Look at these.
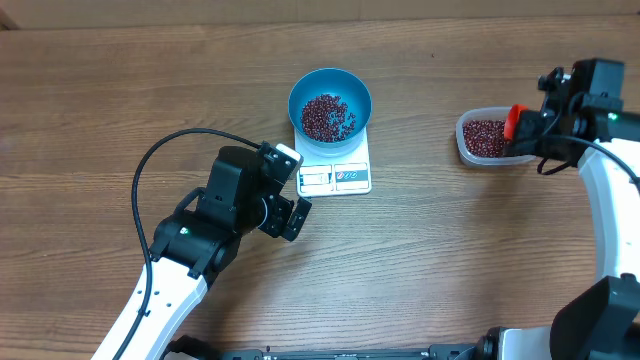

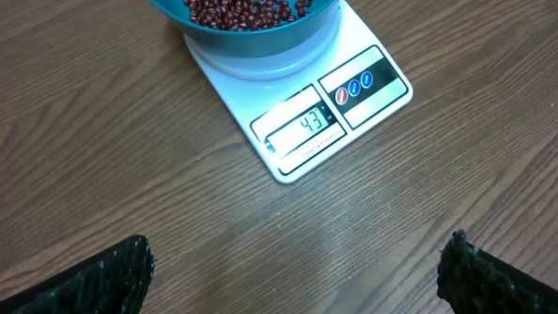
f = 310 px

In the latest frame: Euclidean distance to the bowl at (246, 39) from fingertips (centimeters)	15.3
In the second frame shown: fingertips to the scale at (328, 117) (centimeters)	18.5
